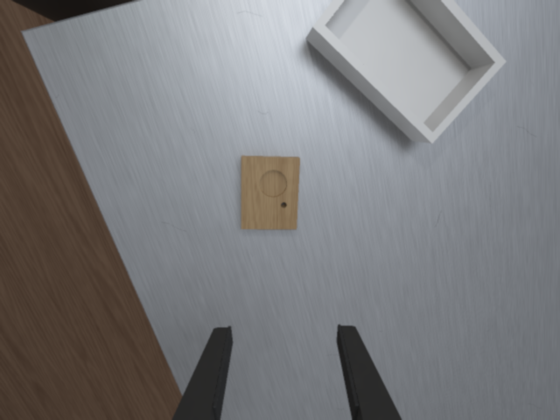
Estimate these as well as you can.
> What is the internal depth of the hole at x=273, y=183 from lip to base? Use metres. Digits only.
0.004
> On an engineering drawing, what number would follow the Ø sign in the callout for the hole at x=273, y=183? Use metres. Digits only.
0.028
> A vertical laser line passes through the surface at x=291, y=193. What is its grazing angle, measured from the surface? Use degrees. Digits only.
90
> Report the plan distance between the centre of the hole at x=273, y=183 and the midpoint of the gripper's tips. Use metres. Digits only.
0.037
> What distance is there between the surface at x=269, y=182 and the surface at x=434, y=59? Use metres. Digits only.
0.201
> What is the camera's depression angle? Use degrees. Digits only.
74
